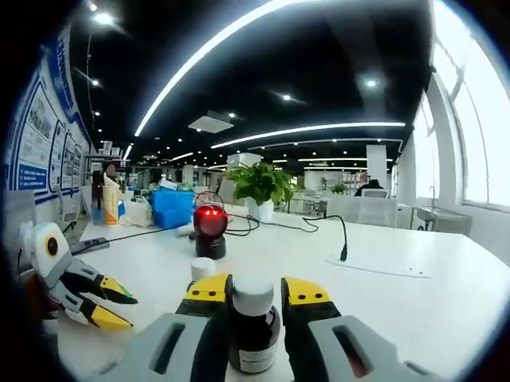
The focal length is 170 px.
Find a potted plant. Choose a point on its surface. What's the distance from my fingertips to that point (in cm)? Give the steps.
Where the fingertips would meet: at (277, 264), depth ≈ 12.8 cm
Potted plant: at (260, 183), depth ≈ 81.7 cm
Ahead = object depth − fingertip depth = 81.7 − 12.8 = 68.9 cm
Right of the fingertips ≈ -2.2 cm
Down from the fingertips ≈ -11.5 cm
Distance = √(ahead² + right² + down²) = √(68.9² + (-2.2)² + (-11.5)²) = 69.9 cm
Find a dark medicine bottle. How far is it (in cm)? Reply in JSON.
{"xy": [256, 325], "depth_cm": 9.4}
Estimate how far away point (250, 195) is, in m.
0.835
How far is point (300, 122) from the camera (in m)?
3.902
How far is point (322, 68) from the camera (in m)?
1.976
